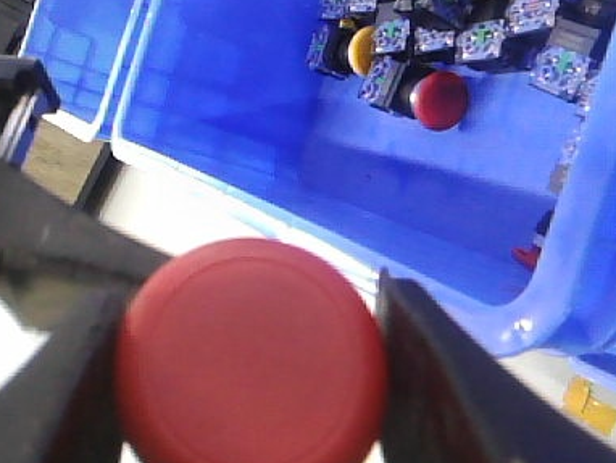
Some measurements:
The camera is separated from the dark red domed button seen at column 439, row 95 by 50 centimetres.
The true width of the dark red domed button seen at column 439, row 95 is 4 centimetres.
